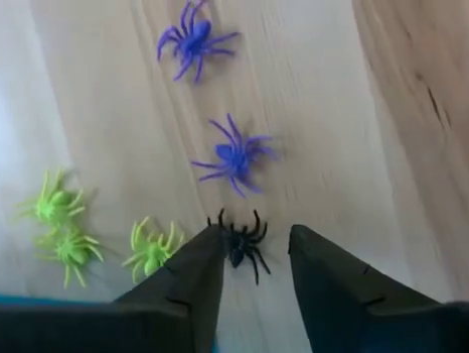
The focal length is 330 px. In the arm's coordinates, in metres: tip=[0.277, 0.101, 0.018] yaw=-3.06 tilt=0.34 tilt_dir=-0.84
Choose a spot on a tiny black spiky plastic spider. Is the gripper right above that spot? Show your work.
Tiny black spiky plastic spider: at (243, 240)
Going straight down, the gripper lands at: (268, 224)
Offset right in the image ≈ -0.011 m
Offset up in the image ≈ -0.008 m
Image right, in the arm's axes = (cos(yaw), sin(yaw)) = (cos(-3.06), sin(-3.06)) = (-0.997, -0.082)
Image up, in the arm's axes = (-sin(yaw), cos(yaw)) = (0.082, -0.997)
Move = offset right × image right + offset up × image up = -0.011 × (-0.997, -0.082) + (-0.008) × (0.082, -0.997) = (0.010, 0.009) m
New position = tip + move = (0.277, 0.101) + (0.010, 0.009) = (0.287, 0.110) m
Distance to move = √(0.010² + 0.009²) = 0.013 m
Lined up (within 0.02 m)? 0.013 < 0.02, so yes
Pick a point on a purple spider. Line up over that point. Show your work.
Purple spider: at (193, 43)
Going straight down, the gripper lands at: (268, 224)
Offset right in the image ≈ -0.031 m
Offset up in the image ≈ 0.075 m
Image right, in the arm's axes = (cos(yaw), sin(yaw)) = (cos(-3.06), sin(-3.06)) = (-0.997, -0.082)
Image up, in the arm's axes = (-sin(yaw), cos(yaw)) = (0.082, -0.997)
Move = offset right × image right + offset up × image up = -0.031 × (-0.997, -0.082) + 0.075 × (0.082, -0.997) = (0.037, -0.072) m
New position = tip + move = (0.277, 0.101) + (0.037, -0.072) = (0.314, 0.029) m
Distance to move = √(0.037² + (-0.072)²) = 0.081 m
Lined up before the move (within 0.02 m)? 0.081 ≥ 0.02, so no
